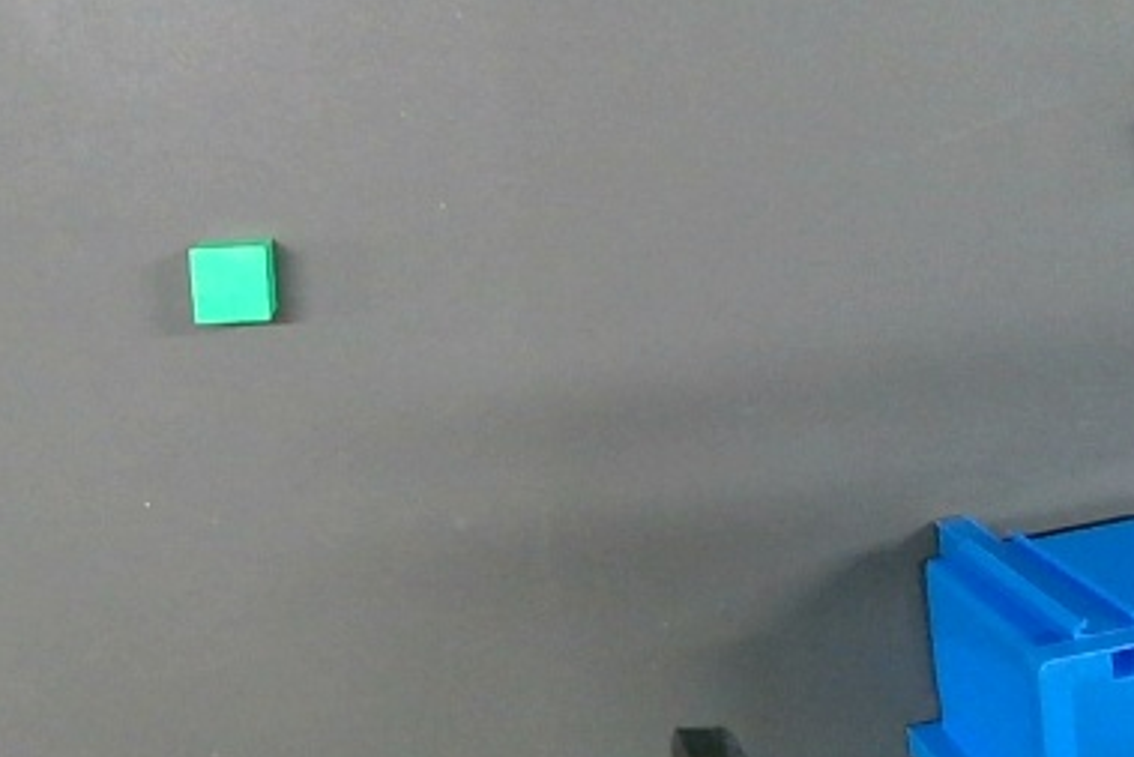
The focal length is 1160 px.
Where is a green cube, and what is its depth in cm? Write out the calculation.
Pixel: (231, 270)
Edges: (189, 282), (273, 282)
Apparent size = 273 − 189 = 84 px
Physical size ≈ 4.0 cm
Distance = focal length × physical size / apparent size = 1160 × 4.0 / 84 = 55.2 cm
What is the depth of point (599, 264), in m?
0.573
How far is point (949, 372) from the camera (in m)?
0.588
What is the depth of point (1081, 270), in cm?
57.8
